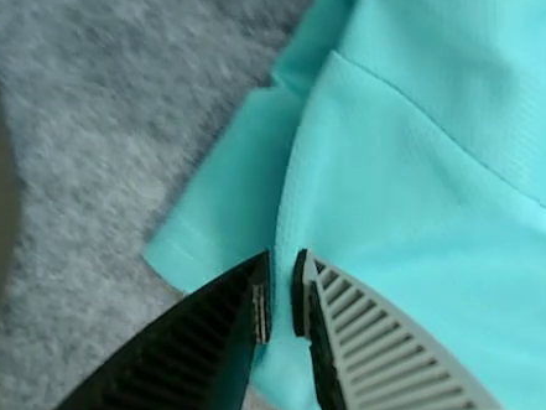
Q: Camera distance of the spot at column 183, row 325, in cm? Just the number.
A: 10.3
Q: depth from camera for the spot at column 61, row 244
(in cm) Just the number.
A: 15.0
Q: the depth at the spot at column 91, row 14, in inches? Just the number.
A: 5.1
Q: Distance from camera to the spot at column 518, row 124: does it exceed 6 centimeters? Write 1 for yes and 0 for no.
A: 1
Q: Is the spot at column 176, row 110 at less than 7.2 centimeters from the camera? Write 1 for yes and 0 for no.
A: 0
